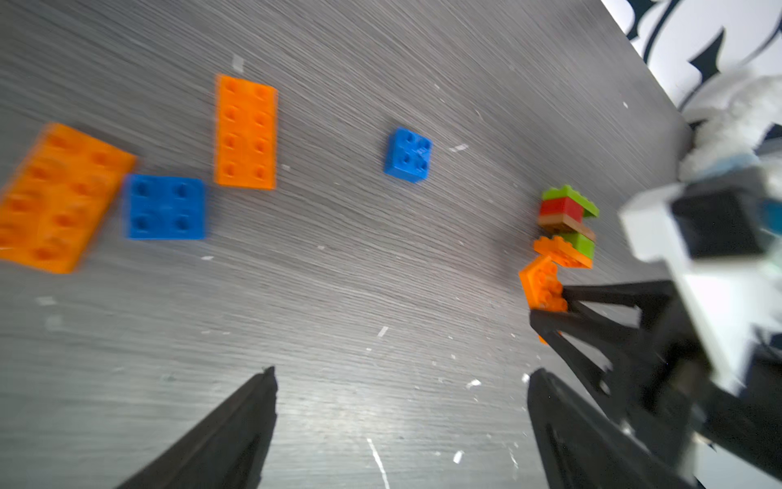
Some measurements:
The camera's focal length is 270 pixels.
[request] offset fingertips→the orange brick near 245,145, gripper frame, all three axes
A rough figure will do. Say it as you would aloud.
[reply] left by ten centimetres / up by six centimetres / forward by eleven centimetres
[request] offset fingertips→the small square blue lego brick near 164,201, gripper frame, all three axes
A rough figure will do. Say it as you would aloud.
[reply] left by twelve centimetres / up by four centimetres / forward by seven centimetres
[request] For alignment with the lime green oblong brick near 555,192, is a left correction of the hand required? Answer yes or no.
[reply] no
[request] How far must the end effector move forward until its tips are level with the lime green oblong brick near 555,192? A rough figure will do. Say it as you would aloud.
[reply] twenty-three centimetres
